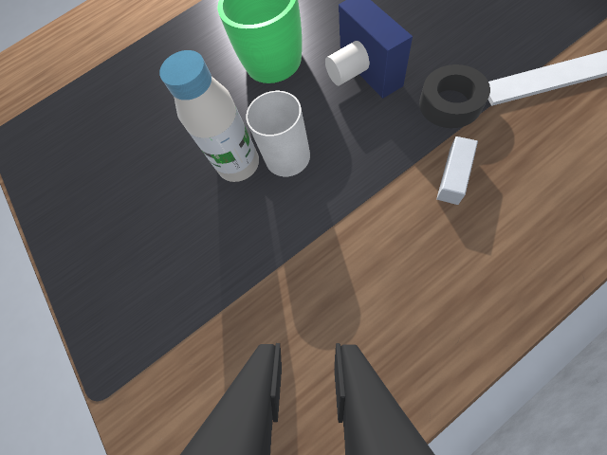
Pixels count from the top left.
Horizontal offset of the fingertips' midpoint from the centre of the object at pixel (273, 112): 18.0cm
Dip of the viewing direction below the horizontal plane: 67 deg
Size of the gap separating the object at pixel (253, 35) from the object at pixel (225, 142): 7.2cm
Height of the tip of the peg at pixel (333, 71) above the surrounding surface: 3.1cm
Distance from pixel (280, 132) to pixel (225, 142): 6.9cm
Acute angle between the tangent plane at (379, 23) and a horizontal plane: 0 deg
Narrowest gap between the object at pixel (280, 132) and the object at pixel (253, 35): 6.7cm
